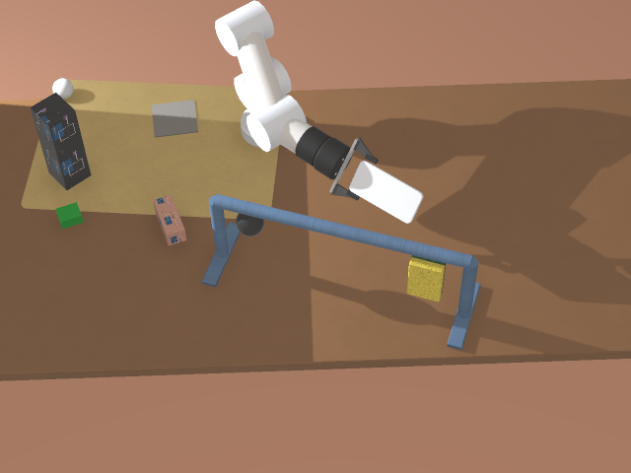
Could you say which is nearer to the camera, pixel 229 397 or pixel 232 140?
pixel 232 140

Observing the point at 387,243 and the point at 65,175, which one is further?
the point at 65,175

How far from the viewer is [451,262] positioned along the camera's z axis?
2336mm

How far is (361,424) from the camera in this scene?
308.2cm

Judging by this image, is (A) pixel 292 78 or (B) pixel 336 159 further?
(A) pixel 292 78

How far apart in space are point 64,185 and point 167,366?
0.511 meters

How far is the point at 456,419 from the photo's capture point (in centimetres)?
308.6

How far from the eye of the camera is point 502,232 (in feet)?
8.552

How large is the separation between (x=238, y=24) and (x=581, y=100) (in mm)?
817

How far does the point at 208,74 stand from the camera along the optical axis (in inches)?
150.35

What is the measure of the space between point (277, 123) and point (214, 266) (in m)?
0.319

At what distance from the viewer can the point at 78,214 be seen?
2.624m

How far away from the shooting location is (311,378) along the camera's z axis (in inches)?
124.50

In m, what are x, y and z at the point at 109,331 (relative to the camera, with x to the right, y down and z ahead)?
(-0.407, 0.188, 2.474)

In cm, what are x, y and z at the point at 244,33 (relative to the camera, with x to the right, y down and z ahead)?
(-14.6, -41.4, 255.8)

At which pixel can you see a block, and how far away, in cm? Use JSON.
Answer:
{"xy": [69, 215], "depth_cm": 262.3}

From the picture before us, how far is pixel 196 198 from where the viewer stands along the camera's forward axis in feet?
8.774

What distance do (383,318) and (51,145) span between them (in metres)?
0.773
